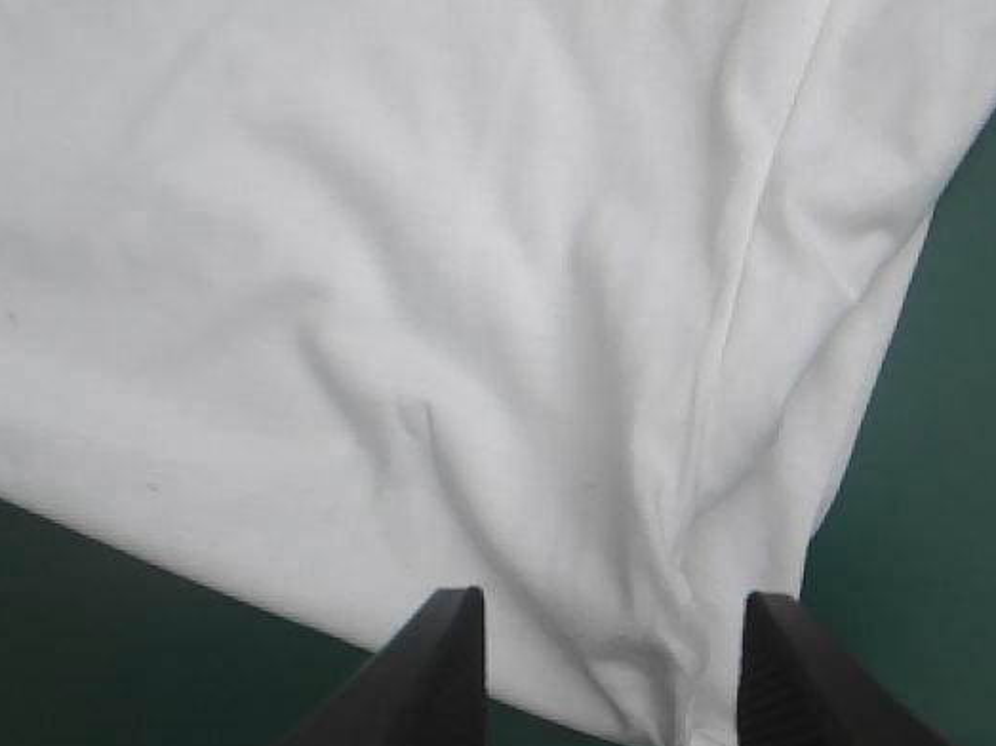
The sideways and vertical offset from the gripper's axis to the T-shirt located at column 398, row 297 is 64 mm left and 4 mm up.
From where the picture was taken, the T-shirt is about 289 mm away.
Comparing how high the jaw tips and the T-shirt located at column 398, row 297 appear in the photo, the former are lower.
